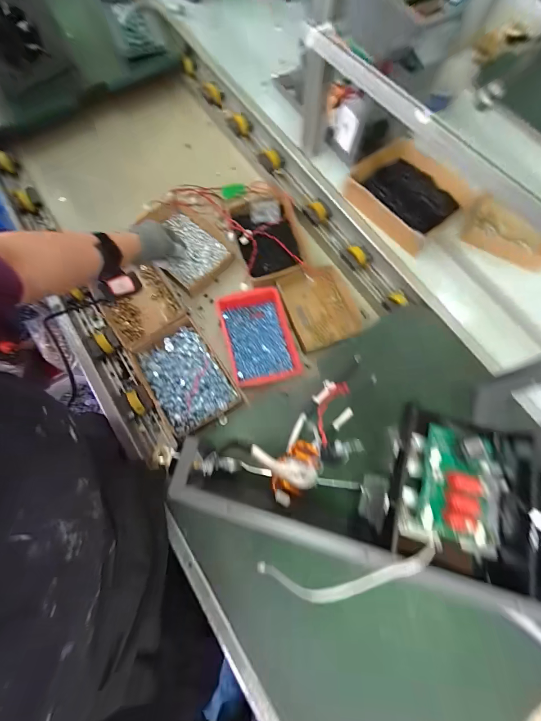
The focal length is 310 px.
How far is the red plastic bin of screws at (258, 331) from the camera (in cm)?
65.9
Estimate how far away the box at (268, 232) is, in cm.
73.4
